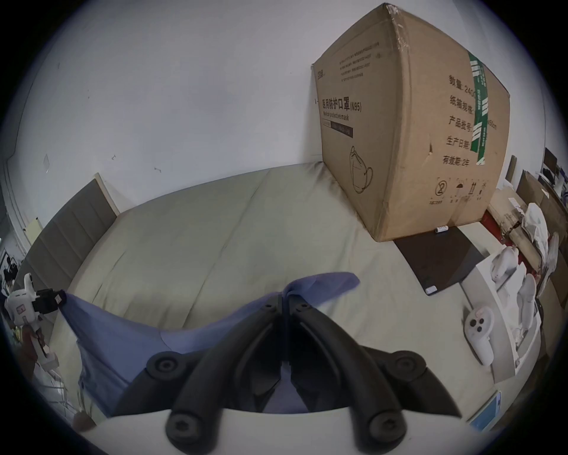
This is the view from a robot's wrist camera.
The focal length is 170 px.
The surface at x=228, y=281 vs the surface at x=350, y=328: is the first one nearer the camera? Answer yes or no.

no

I'd like to know which is nearer the camera: the surface at x=140, y=216 or the surface at x=335, y=119.

Should be the surface at x=335, y=119.

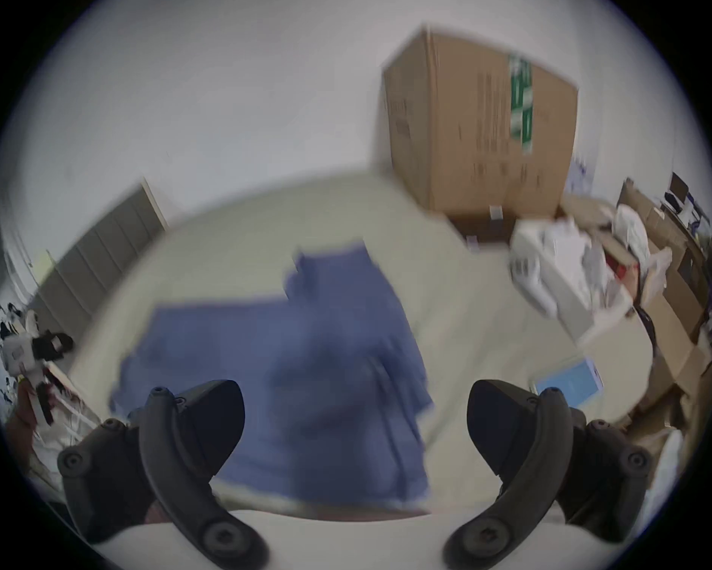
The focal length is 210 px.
The surface at x=397, y=171 vs the surface at x=466, y=361: is the first one nearer the camera? Answer yes or no.

no

I'd like to know which is nearer the camera: the surface at x=262, y=353 or the surface at x=215, y=122.

Should be the surface at x=262, y=353.

